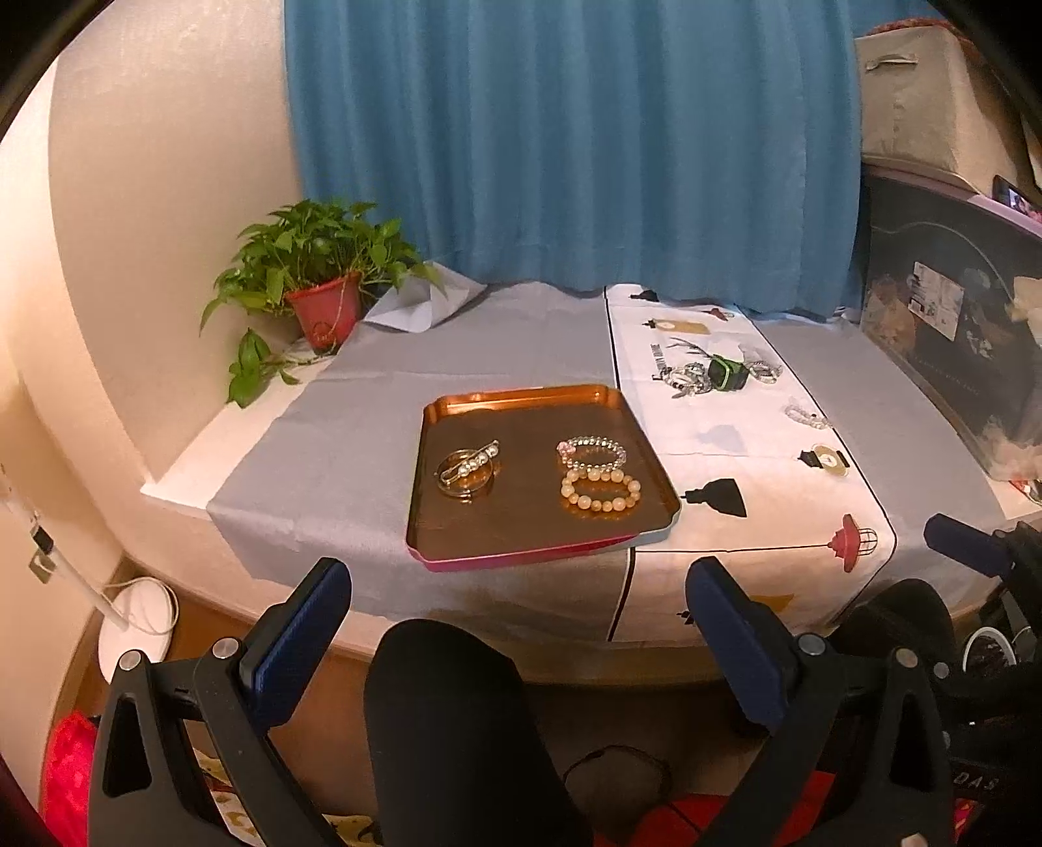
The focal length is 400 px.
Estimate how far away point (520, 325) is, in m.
0.731
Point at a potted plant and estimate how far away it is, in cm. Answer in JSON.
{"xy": [312, 262], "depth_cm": 59.9}
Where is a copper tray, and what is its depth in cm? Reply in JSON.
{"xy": [522, 522], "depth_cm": 36.8}
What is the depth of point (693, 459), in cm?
41.6
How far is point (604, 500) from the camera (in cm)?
37.6
